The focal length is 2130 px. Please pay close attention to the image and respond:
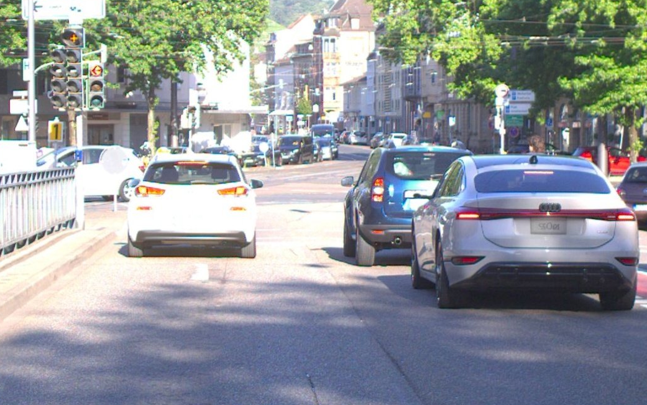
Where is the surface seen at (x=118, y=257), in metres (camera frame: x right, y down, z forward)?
(-2.82, 0.76, 29.20)

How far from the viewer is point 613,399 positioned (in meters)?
13.4

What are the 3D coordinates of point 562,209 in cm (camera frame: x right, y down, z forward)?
(220, 7, 1970)

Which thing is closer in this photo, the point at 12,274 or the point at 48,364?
the point at 48,364

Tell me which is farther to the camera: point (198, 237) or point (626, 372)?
point (198, 237)

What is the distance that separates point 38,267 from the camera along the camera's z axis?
2395 cm

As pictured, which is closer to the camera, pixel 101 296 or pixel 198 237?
pixel 101 296

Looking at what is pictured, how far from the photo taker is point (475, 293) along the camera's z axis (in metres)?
20.4

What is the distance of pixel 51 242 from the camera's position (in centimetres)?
2856

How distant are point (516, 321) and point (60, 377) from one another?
6.20 metres

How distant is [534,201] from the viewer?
1976 cm

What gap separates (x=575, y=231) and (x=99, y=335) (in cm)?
499

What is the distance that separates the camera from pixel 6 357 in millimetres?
15382

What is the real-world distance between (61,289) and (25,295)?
2.75 metres

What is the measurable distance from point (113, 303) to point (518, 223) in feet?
13.1

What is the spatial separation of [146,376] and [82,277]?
1082 centimetres

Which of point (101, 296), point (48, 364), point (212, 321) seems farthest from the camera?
point (101, 296)

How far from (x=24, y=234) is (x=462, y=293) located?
6764mm

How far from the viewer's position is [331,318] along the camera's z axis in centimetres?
1920

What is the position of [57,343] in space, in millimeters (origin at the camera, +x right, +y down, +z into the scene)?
(-2068, 1084, 16511)

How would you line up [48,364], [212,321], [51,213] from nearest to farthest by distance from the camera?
[48,364], [212,321], [51,213]

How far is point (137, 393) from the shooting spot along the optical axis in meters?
13.2

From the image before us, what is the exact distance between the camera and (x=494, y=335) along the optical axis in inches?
702
